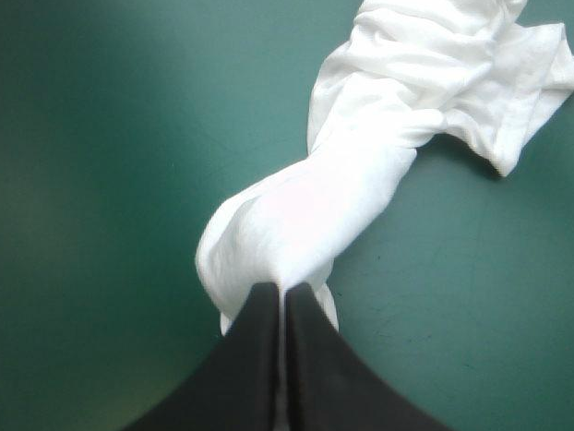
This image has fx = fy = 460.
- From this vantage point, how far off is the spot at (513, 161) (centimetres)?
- That's 32.9 cm.
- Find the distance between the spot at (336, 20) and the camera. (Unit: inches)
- Roughly 15.1 in from the viewpoint.
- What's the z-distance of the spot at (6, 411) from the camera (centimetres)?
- About 33.7 cm from the camera.
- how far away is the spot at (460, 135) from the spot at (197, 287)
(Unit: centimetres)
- Close to 22.5 cm.
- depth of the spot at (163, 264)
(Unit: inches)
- Its depth is about 13.9 in.
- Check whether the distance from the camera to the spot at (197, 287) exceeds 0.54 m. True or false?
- false
